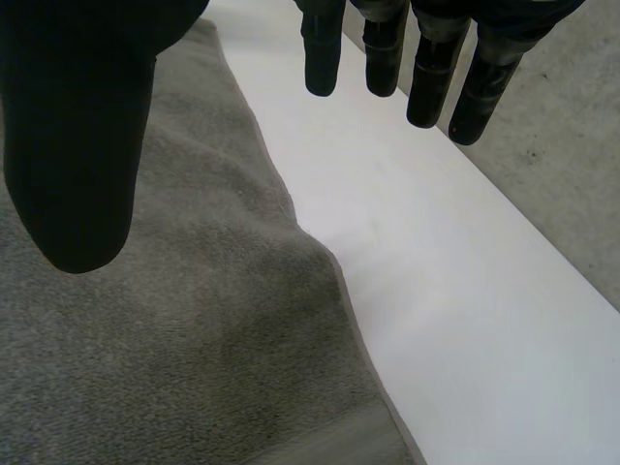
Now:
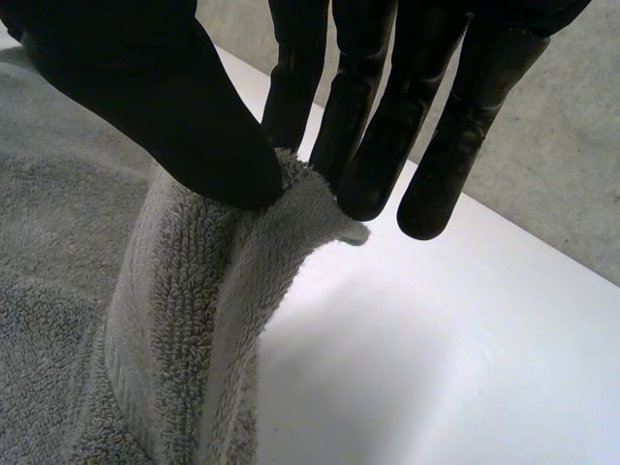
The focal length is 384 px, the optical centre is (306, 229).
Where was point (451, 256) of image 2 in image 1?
[473, 265]
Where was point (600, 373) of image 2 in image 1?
[576, 403]
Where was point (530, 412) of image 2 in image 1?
[501, 427]
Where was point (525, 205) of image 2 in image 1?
[561, 223]
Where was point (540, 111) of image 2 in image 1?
[607, 135]
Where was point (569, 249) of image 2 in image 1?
[590, 274]
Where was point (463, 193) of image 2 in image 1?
[504, 195]
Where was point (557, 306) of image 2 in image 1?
[558, 332]
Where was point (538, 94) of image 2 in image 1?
[612, 116]
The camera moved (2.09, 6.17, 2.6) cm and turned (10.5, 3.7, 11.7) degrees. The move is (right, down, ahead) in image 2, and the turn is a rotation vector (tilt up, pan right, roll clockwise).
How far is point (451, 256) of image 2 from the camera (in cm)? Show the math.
In image 1: (473, 265)
Lens distortion: small
Without the rotation = (473, 265) rotated by (-10.5, -3.7, -11.7) degrees = (459, 303)
Parallax in y = 303 - 256 = 47 px
Pixels from centre = 303 - 229 = 74 px
Depth = (focal length * move down - pixels from centre * move ahead) / parallax = (384 * 6.17 - 74 * 2.6) / 47 = (2369.28 - 192.4) / 47 = 2176.88 / 47 = 46.3 cm
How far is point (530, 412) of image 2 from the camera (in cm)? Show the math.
In image 1: (501, 427)
Lens distortion: small
Without the rotation = (501, 427) rotated by (-10.5, -3.7, -11.7) degrees = (536, 469)
Parallax in y = 469 - 412 = 57 px
Pixels from centre = 469 - 229 = 240 px
Depth = (focal length * move down - pixels from centre * move ahead) / parallax = (384 * 6.17 - 240 * 2.6) / 57 = (2369.28 - 624) / 57 = 1745.28 / 57 = 30.6 cm
